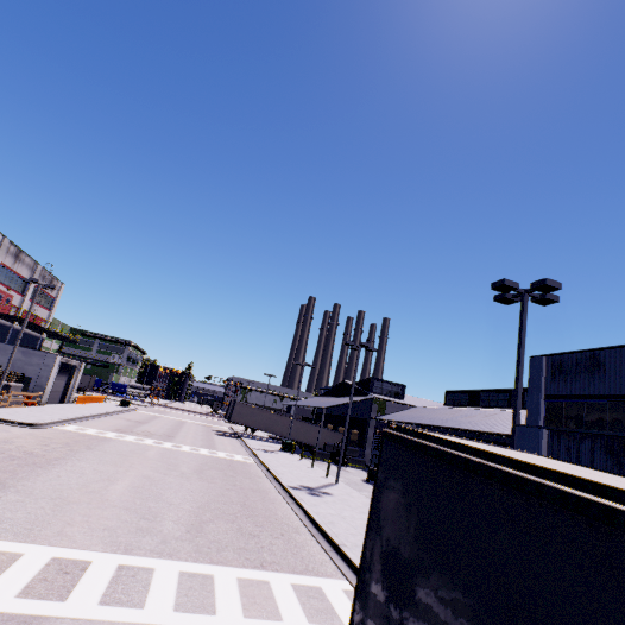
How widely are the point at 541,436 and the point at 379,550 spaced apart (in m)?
9.30

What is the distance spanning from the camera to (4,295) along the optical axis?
129ft

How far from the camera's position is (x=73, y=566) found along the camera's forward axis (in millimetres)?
8102

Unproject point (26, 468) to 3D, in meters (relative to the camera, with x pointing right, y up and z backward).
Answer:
(-11.37, -6.26, -14.76)

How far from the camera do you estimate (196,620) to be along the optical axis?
7063 millimetres

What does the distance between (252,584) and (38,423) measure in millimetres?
22842

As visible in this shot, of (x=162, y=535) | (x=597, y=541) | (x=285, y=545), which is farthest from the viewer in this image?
(x=285, y=545)

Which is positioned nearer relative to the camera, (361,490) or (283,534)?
(283,534)

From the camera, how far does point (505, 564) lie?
2.76m

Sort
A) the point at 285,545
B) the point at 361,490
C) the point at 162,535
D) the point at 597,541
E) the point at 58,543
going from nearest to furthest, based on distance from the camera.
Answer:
the point at 597,541 < the point at 58,543 < the point at 162,535 < the point at 285,545 < the point at 361,490

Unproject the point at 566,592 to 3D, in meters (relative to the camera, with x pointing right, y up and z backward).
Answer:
(1.56, -1.73, -2.30)

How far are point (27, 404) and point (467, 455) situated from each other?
39848mm

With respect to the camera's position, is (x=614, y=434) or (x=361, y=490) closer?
(x=614, y=434)

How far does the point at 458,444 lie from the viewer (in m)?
3.66

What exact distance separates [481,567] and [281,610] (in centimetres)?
715

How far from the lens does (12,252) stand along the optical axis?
129 feet

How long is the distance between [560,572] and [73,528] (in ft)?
39.3

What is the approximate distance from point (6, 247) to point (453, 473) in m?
47.2

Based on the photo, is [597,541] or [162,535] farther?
[162,535]

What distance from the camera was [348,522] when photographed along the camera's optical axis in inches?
625

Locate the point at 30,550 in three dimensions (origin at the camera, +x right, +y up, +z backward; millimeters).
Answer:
(-6421, -5444, -8382)

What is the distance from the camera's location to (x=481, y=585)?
2904mm

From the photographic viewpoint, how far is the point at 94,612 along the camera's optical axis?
21.8ft
